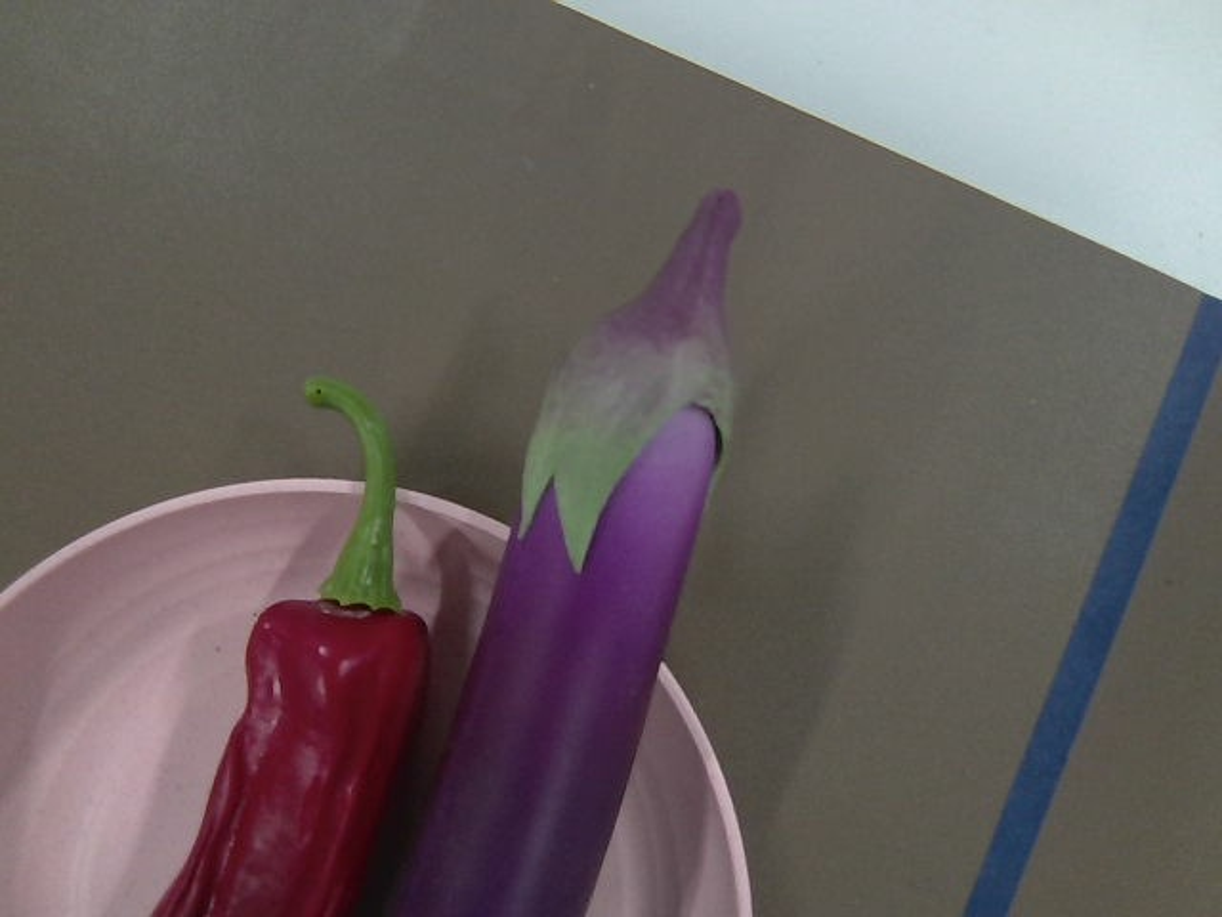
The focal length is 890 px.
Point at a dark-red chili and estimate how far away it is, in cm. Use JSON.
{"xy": [306, 765], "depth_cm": 17.8}
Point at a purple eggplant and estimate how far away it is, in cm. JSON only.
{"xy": [573, 707], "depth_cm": 16.6}
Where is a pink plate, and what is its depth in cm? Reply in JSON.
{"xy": [115, 631], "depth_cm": 21.5}
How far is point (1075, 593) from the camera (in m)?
0.23
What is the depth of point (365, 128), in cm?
24.2
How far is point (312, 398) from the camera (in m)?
0.20
